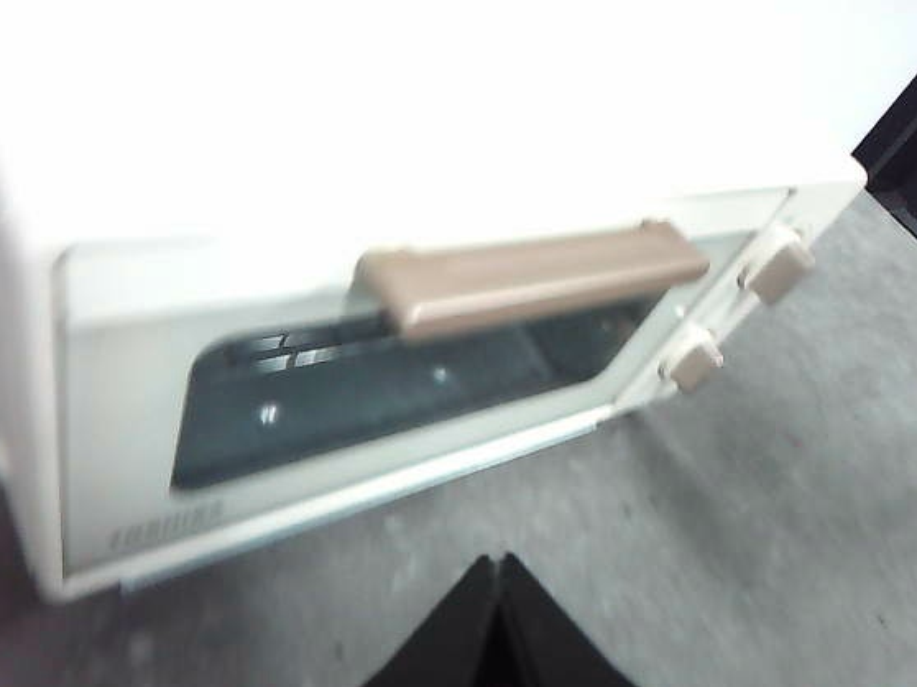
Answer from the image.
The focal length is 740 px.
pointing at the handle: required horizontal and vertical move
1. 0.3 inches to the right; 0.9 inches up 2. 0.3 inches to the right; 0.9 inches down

1. 0.3 inches to the right; 0.9 inches up

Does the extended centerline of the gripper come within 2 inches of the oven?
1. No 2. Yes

1. No

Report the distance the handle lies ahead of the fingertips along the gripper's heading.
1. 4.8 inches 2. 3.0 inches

1. 4.8 inches

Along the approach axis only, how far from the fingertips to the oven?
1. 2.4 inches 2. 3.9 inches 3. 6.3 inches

2. 3.9 inches

